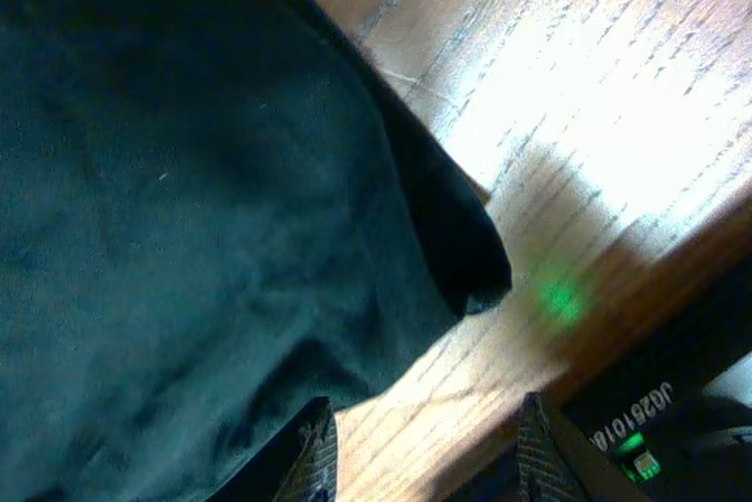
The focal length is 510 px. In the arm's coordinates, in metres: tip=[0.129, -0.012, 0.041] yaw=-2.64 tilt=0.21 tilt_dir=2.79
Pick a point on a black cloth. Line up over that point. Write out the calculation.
Black cloth: at (216, 244)
Where the gripper would land: (397, 267)
Gap right in the image ≈ -0.047 m
Gap up in the image ≈ 0.011 m
Image right, in the arm's axes = (cos(yaw), sin(yaw)) = (cos(-2.64), sin(-2.64)) = (-0.877, -0.481)
Image up, in the arm's axes = (-sin(yaw), cos(yaw)) = (0.481, -0.877)
Move = gap right · image right + gap up · image up = -0.047 · (-0.877, -0.481) + 0.011 · (0.481, -0.877) = (0.047, 0.013) m
Target = tip + move = (0.129, -0.012) + (0.047, 0.013) = (0.176, 0.001) m
Length of the move = √(0.047² + 0.013²) = 0.049 m
Already lined up (within 0.02 m)? 0.049 ≥ 0.02, so no
